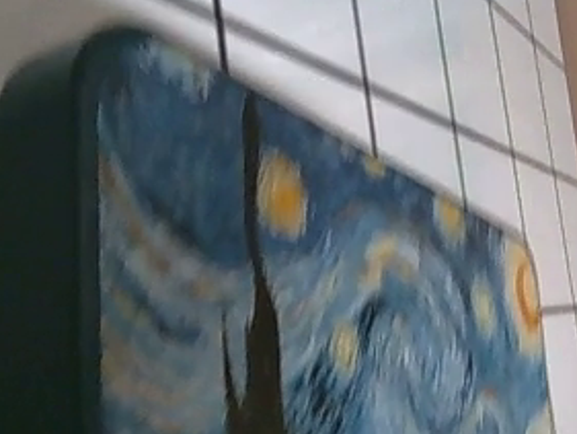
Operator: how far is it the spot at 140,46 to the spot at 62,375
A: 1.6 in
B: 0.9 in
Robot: A: 1.6 in
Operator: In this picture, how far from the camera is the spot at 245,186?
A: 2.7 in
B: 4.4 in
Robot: B: 4.4 in
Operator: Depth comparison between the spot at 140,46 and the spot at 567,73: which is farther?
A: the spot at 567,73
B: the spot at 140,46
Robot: A: the spot at 567,73
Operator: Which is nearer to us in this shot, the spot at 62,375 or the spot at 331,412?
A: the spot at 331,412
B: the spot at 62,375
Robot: B: the spot at 62,375
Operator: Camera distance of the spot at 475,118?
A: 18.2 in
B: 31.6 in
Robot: A: 18.2 in
